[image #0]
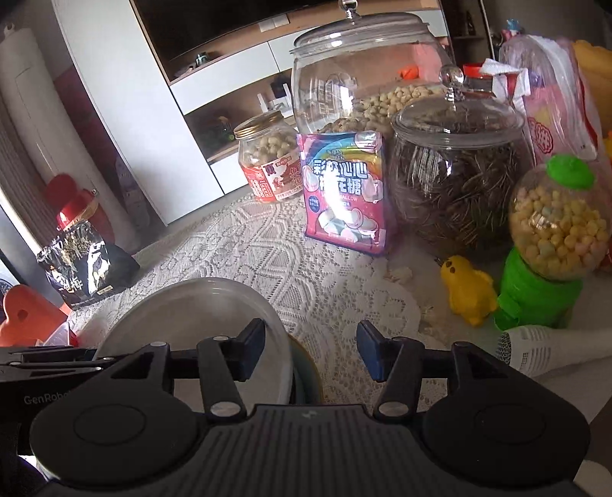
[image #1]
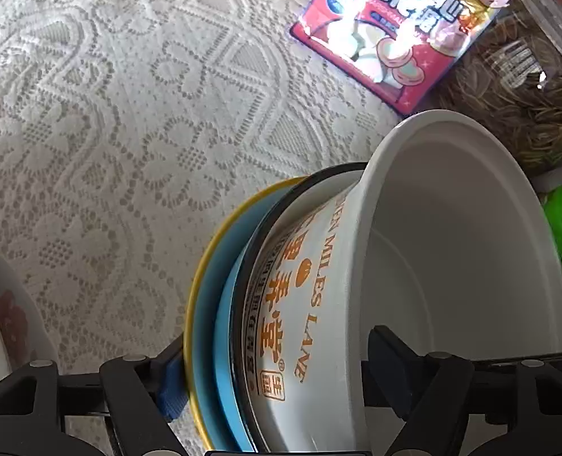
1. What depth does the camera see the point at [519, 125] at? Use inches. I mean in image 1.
11.1
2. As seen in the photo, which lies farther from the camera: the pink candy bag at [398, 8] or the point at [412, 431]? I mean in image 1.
pink candy bag at [398, 8]
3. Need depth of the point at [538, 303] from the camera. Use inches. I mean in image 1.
6.1
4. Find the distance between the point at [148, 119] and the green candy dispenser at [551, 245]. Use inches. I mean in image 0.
67.8
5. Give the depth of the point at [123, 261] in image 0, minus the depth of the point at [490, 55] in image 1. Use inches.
7.2
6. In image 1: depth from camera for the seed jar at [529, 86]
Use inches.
10.4
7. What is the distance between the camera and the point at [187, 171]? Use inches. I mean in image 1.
9.4
